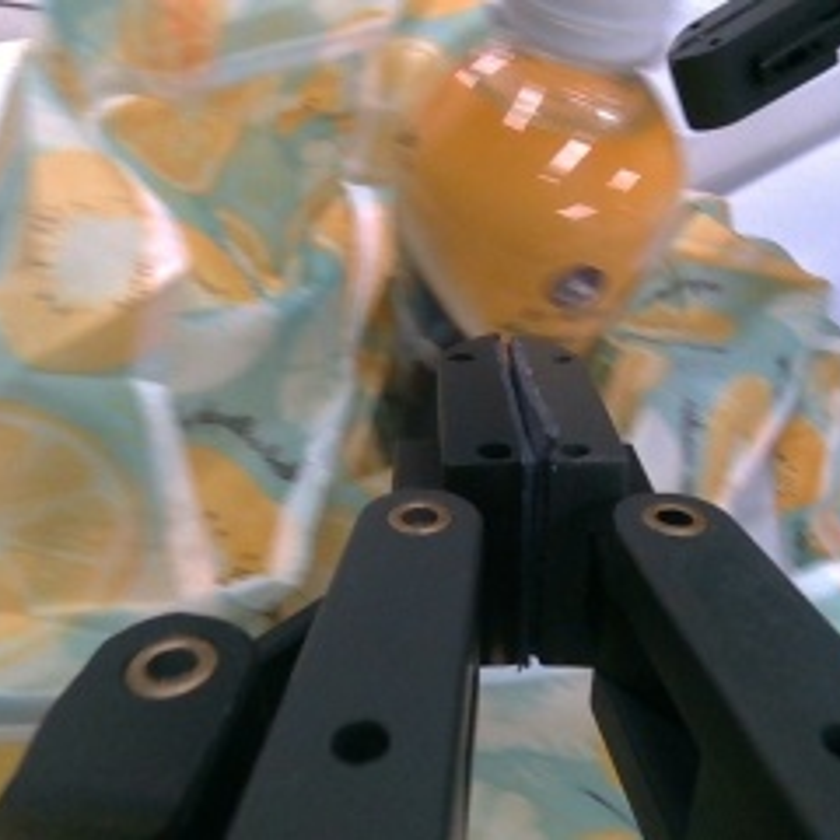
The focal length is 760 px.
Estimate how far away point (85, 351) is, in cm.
13.7
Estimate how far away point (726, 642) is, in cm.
5.9
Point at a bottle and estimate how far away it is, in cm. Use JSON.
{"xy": [544, 194], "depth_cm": 14.0}
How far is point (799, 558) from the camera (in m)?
0.24
